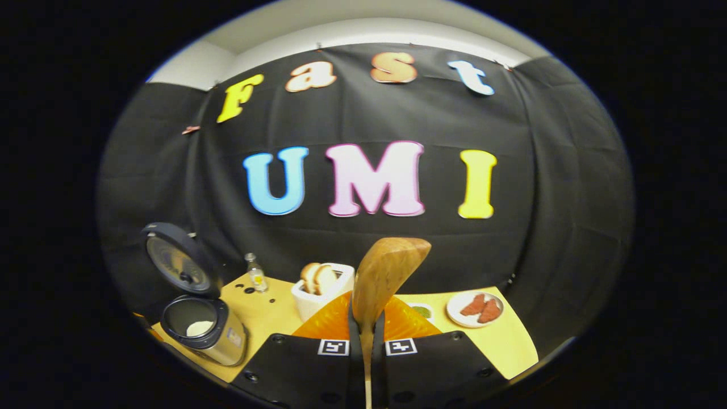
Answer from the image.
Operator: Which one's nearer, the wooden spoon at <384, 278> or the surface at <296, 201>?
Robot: wooden spoon at <384, 278>
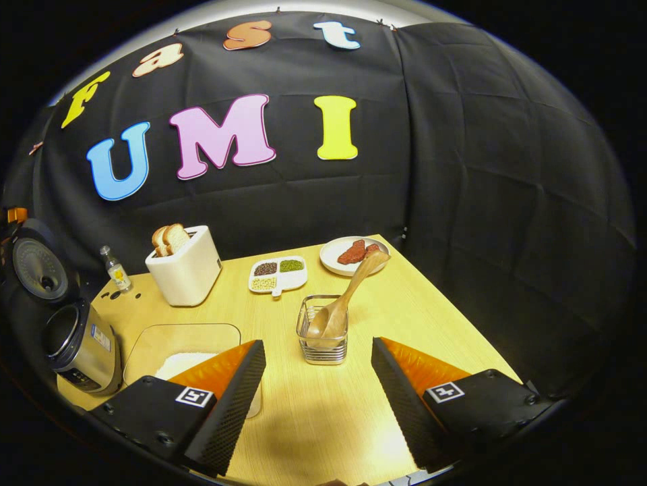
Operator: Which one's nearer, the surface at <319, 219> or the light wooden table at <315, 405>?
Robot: light wooden table at <315, 405>
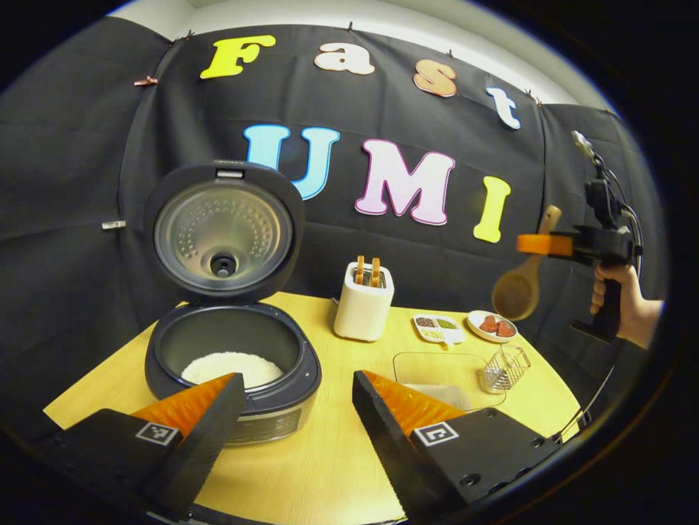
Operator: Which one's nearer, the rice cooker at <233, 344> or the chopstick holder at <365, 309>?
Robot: rice cooker
